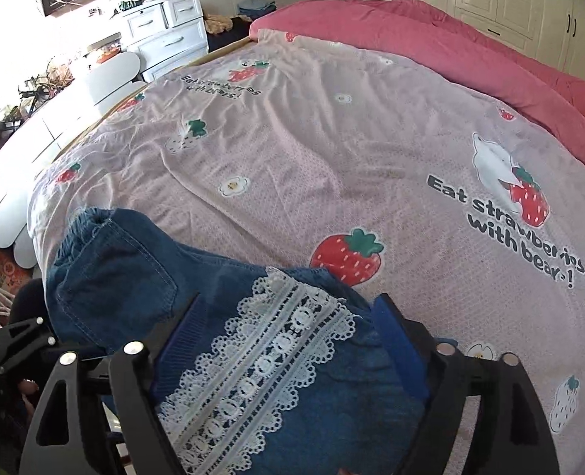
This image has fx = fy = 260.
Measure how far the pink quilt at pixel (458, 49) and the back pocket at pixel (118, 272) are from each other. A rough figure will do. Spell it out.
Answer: Seventy-four centimetres
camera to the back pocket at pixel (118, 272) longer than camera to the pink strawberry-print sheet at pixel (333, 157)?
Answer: No
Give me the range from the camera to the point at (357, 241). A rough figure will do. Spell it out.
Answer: Twenty-three centimetres
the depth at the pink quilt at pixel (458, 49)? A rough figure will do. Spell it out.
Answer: Thirty-seven centimetres
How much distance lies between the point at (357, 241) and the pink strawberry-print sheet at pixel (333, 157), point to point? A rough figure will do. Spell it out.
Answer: Twelve centimetres
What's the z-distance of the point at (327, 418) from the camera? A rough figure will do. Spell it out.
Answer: Thirteen centimetres
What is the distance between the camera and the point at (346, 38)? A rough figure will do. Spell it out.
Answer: Fifty-one centimetres
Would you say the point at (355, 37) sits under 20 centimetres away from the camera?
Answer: No
